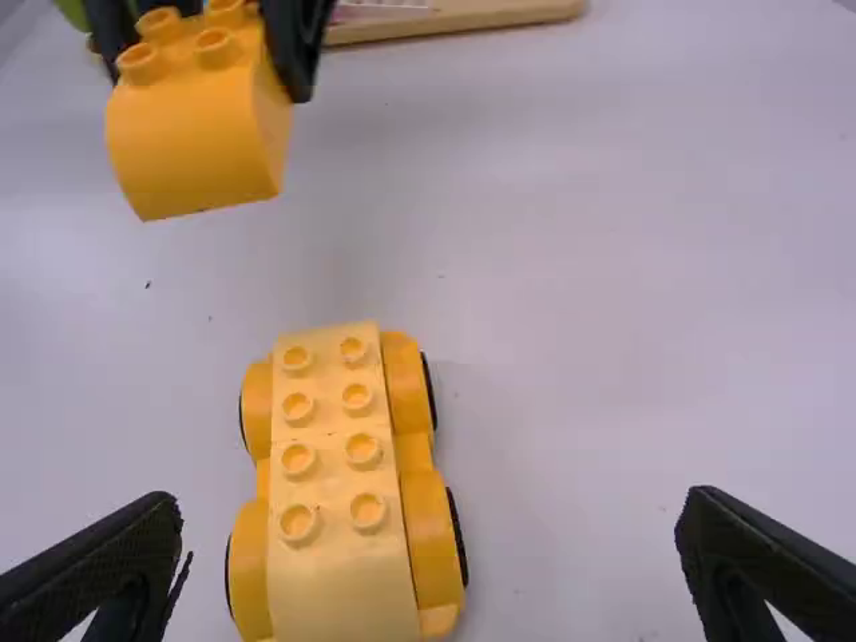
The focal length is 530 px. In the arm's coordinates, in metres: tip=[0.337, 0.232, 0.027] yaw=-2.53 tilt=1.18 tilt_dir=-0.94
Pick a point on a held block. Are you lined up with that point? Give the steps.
Held block: at (202, 121)
Going straight down, the gripper lands at: (440, 586)
Gap right in the picture ≈ -0.044 m
Gap up in the picture ≈ 0.061 m
Picture right, in the arm's axes = (cos(yaw), sin(yaw)) = (cos(-2.53), sin(-2.53)) = (-0.819, -0.574)
Picture up, in the arm's axes = (-sin(yaw), cos(yaw)) = (0.574, -0.819)
Move = gap right × picture right + gap up × picture up = -0.044 × (-0.819, -0.574) + 0.061 × (0.574, -0.819) = (0.071, -0.025) m
New position = tip + move = (0.337, 0.232) + (0.071, -0.025) = (0.408, 0.207) m
Distance to move = √(0.071² + (-0.025)²) = 0.075 m
Lined up (within 0.02 m)? 0.075 ≥ 0.02, so no
